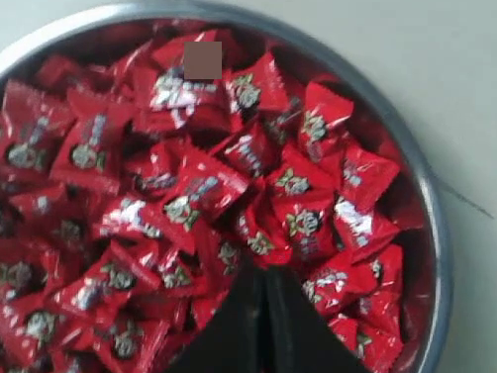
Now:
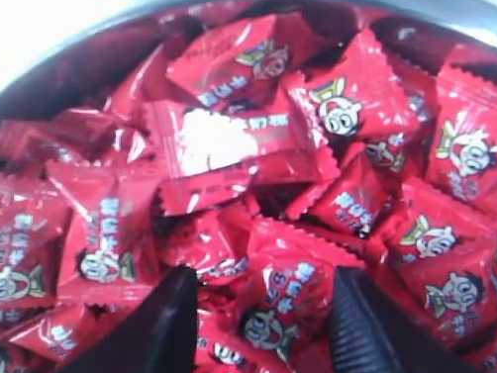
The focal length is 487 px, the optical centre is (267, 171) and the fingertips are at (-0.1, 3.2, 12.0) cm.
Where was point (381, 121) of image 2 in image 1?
[271, 103]
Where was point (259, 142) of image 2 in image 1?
[197, 97]
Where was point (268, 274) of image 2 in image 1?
[188, 179]
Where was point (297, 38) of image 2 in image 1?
[228, 47]
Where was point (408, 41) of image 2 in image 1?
[292, 64]
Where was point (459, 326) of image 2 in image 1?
[305, 247]
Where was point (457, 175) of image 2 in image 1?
[309, 142]
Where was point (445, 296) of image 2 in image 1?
[297, 222]
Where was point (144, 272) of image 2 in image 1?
[110, 169]
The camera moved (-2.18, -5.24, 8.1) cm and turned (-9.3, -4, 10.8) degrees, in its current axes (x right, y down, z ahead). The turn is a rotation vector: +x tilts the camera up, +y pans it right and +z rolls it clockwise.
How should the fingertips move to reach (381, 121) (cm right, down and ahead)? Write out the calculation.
Same point in image 1: (271, 103)
Lens distortion: small
With the camera's turn undone = (271, 103) rotated by (9.3, 4, -10.8) degrees = (285, 17)
Shift in y = 17 - 121 = -104 px
Pixels from centre = 17 - 171 = -154 px
Depth = (focal length * move down - pixels from centre * move ahead) / shift = (487 * (-5.24) - (-154) * 8.1) / (-104) = (-2551.88 - (-1247.4)) / (-104) = -1304.48 / (-104) = 12.5 cm
Right of the camera = (x - centre x) * depth / focal length = (381 - 267) * 12.5 / 487 = 2.9 cm
Down from the camera = (y - centre y) * depth / focal length = (121 - 171) * 12.5 / 487 = -1.3 cm
Offset = (right, down, depth) - fingertips = (2.9, -1.3, 12.5) - (-0.1, 3.2, 12.0) = (3.0, -4.5, 0.5) cm
Is that point where the fingertips would close? no
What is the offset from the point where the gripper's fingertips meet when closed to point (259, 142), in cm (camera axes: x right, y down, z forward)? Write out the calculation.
Same point in image 1: (197, 97)
Lens distortion: small
With the camera's turn undone = (197, 97) rotated by (9.3, 4, -10.8) degrees = (209, 27)
Shift in y = 27 - 142 = -115 px
Pixels from centre = 27 - 171 = -144 px
Depth = (focal length * move down - pixels from centre * move ahead) / shift = (487 * (-5.24) - (-144) * 8.1) / (-115) = (-2551.88 - (-1166.4)) / (-115) = -1385.48 / (-115) = 12.0 cm
Right of the camera = (x - centre x) * depth / focal length = (259 - 267) * 12.0 / 487 = -0.2 cm
Down from the camera = (y - centre y) * depth / focal length = (142 - 171) * 12.0 / 487 = -0.7 cm
Offset = (right, down, depth) - fingertips = (-0.2, -0.7, 12.0) - (-0.1, 3.2, 12.0) = (-0.1, -3.9, 0.0) cm
Is that point where the fingertips would close? no
